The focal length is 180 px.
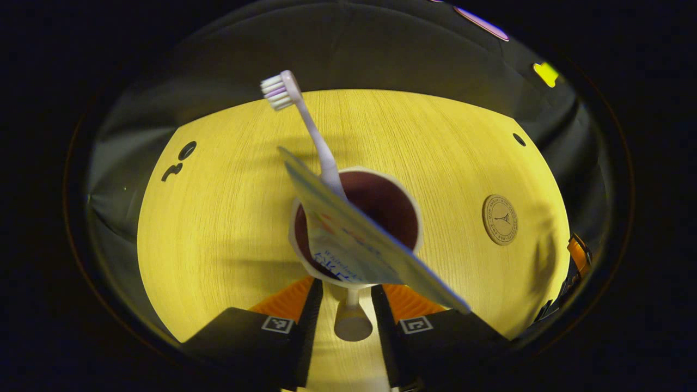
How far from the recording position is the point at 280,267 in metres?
0.167

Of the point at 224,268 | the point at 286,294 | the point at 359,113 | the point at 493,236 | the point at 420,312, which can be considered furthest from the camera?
the point at 359,113

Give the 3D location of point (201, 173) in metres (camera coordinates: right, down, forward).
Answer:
(-0.241, -0.050, 0.212)

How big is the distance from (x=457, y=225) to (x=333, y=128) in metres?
0.242

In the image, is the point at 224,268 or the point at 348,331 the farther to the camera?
the point at 224,268

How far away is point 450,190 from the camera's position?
21.3 cm

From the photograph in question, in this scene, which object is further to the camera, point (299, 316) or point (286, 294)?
point (286, 294)

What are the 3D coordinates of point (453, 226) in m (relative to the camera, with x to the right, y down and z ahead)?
(0.135, 0.038, 0.192)

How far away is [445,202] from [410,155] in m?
0.091

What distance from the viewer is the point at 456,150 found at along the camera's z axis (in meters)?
0.247

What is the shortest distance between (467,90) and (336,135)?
372 mm

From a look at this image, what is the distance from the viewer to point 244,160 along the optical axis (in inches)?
8.79

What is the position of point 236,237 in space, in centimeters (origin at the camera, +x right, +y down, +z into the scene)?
(-13.4, 5.2, 17.6)

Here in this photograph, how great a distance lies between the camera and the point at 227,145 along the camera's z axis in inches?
9.34

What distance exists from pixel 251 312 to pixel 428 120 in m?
0.381

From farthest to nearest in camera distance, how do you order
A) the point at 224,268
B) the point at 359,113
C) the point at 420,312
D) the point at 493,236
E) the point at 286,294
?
the point at 359,113
the point at 493,236
the point at 224,268
the point at 286,294
the point at 420,312

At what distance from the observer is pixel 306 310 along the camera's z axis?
0.271ft

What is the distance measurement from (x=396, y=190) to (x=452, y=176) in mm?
173

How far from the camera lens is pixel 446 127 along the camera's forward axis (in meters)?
0.272

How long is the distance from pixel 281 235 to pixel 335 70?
1.093ft

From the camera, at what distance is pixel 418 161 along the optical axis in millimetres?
231

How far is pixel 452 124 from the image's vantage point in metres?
0.280

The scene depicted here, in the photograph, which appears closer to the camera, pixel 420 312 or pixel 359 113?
pixel 420 312
